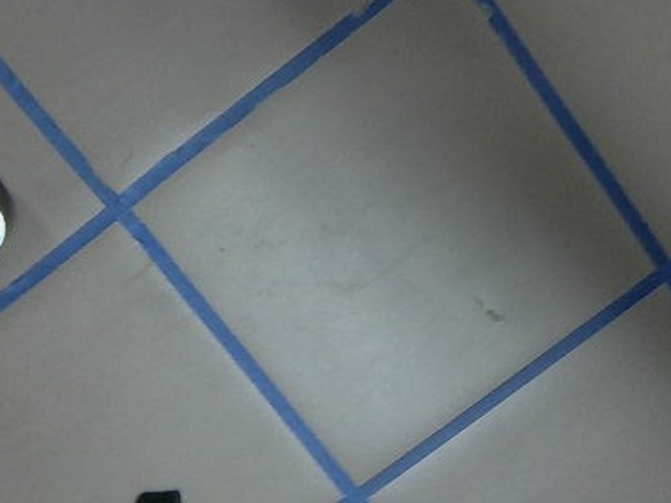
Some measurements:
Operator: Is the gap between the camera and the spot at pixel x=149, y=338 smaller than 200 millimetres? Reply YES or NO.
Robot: NO
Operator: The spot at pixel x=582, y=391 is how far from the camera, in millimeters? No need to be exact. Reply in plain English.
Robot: The spot at pixel x=582, y=391 appears at a camera distance of 526 millimetres.
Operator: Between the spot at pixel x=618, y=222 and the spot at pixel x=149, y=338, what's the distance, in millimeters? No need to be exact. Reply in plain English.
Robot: The 3D distance between the spot at pixel x=618, y=222 and the spot at pixel x=149, y=338 comes to 295 millimetres.
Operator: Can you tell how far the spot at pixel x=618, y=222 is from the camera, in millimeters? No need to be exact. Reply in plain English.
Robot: From the lens, the spot at pixel x=618, y=222 is about 499 millimetres away.
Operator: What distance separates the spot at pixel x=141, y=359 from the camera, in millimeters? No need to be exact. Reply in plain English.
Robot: The z-distance from the camera to the spot at pixel x=141, y=359 is 513 millimetres.
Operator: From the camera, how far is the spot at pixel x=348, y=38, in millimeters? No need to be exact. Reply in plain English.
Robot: Looking through the camera, the spot at pixel x=348, y=38 is about 468 millimetres away.
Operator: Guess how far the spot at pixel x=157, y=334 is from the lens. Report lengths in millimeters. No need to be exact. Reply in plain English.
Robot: Relative to the camera, the spot at pixel x=157, y=334 sits at a depth of 509 millimetres.
